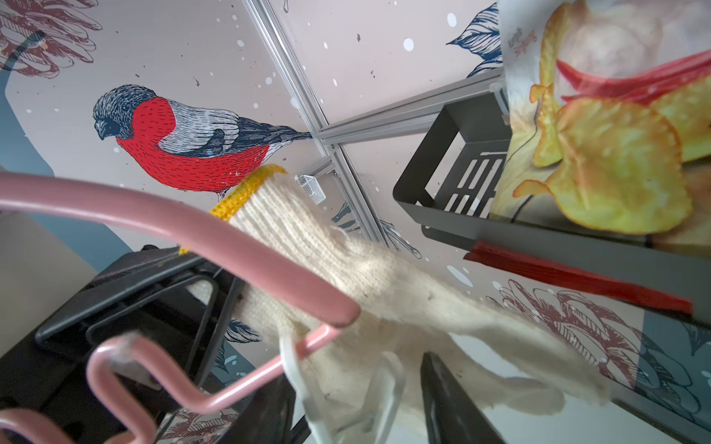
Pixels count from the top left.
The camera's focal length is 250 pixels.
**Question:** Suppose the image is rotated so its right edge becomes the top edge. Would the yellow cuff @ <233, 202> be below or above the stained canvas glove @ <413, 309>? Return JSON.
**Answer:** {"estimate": "below"}

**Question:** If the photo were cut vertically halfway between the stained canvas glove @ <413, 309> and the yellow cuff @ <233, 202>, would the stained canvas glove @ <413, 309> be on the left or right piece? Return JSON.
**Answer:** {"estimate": "right"}

